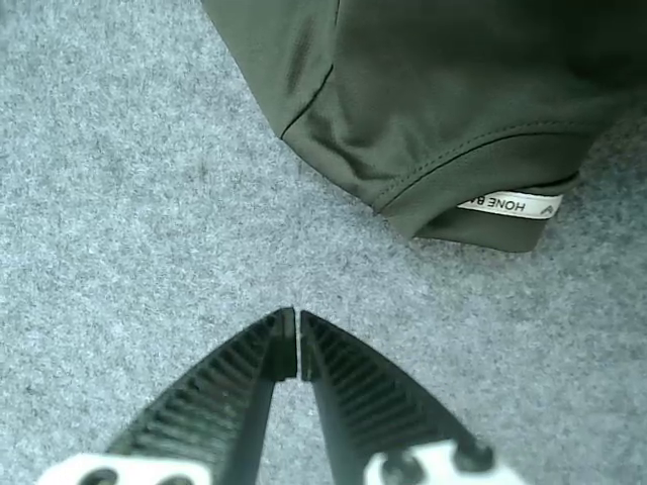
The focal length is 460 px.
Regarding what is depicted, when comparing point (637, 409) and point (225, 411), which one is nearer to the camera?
point (225, 411)

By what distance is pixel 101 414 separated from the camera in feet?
0.91

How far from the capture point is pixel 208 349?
25.3 cm

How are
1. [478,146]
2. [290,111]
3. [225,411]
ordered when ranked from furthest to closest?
[290,111] > [478,146] > [225,411]

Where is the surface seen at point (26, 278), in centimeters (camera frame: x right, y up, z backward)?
(-17.5, -2.1, -27.2)

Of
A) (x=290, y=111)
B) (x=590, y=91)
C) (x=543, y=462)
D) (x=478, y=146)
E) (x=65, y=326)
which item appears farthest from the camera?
(x=65, y=326)

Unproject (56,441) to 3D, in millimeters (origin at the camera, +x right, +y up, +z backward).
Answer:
(-168, -125, -289)

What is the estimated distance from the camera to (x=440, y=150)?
0.18m

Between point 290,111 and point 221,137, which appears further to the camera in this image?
point 221,137

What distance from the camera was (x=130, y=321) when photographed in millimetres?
261

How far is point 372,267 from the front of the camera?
0.22 m

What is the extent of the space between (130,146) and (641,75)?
8.83 inches

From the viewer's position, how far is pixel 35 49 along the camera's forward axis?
0.798 ft

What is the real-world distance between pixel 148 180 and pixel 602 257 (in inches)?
8.71

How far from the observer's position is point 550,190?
17.4cm

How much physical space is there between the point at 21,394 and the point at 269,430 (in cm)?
16.5

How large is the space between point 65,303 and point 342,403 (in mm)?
232

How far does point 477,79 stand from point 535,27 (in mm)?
25

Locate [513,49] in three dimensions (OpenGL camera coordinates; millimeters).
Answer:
(66, 67, -158)

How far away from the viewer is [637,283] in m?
0.20

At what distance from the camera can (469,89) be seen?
0.17m

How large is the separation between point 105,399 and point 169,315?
0.07 meters

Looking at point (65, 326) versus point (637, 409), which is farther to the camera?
point (65, 326)
